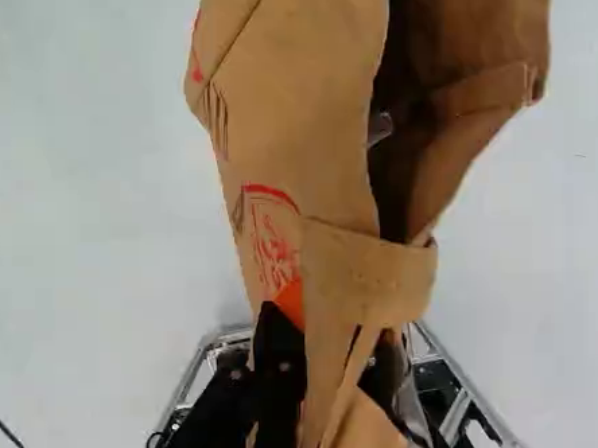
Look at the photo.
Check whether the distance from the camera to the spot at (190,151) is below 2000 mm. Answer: yes
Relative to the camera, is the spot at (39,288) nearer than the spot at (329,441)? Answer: no
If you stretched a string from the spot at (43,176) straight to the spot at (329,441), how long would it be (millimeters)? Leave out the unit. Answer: 970
